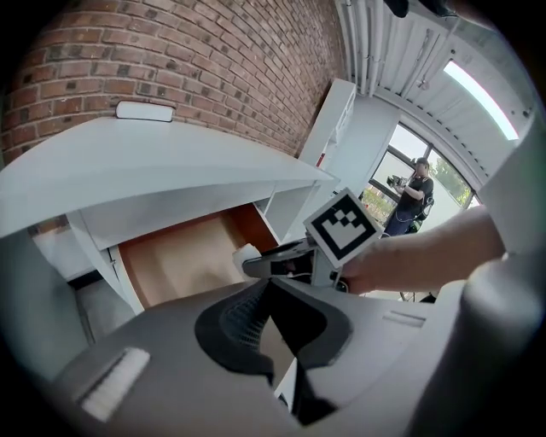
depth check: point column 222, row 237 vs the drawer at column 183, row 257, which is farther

For point column 222, row 237 versus the drawer at column 183, row 257, the deeper object is point column 222, row 237.

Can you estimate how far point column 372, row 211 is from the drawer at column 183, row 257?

The distance of the drawer at column 183, row 257 from point column 372, row 211 is about 3495 mm.

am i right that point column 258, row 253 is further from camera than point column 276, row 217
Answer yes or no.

no

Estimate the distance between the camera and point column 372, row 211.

Point column 372, row 211 appears at a camera distance of 2554 mm.

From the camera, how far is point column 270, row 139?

The camera depth at point column 270, row 139 is 1013 mm.

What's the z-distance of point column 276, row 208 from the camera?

Looking through the camera, point column 276, row 208 is about 896 mm away.

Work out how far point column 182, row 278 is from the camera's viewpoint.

The distance from the camera to point column 182, row 278 is 210 mm.

